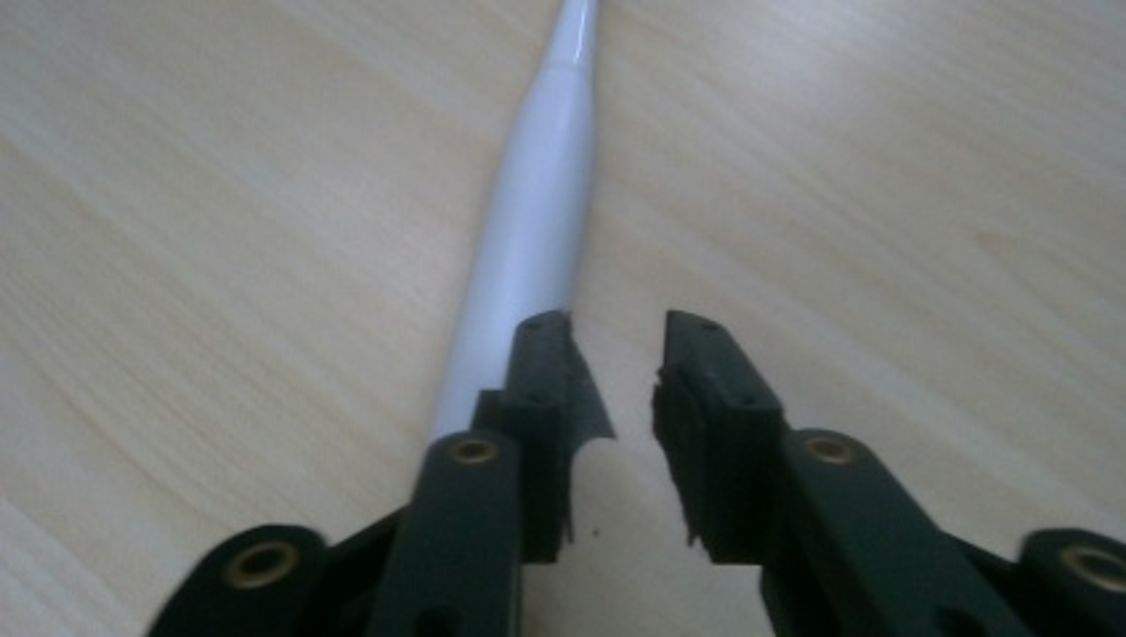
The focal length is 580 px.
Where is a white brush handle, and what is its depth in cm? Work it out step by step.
Position in the image: (529, 245)
Edge pixels: (486, 212), (581, 237)
Apparent size = √((581 − 486)² + (237 − 212)²) = 98 px
Physical size ≈ 2.6 cm
Distance from the camera = focal length × physical size ÷ apparent size = 580 × 2.6 ÷ 98 = 15.4 cm
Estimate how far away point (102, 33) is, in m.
0.179
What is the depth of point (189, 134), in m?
0.168
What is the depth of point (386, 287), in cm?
15.5
